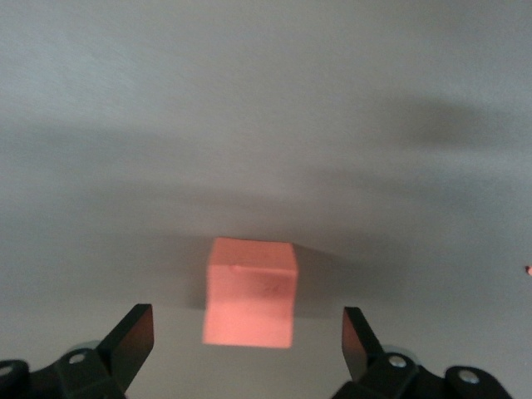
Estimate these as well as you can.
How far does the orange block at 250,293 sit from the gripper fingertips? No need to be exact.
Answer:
0.06 meters.
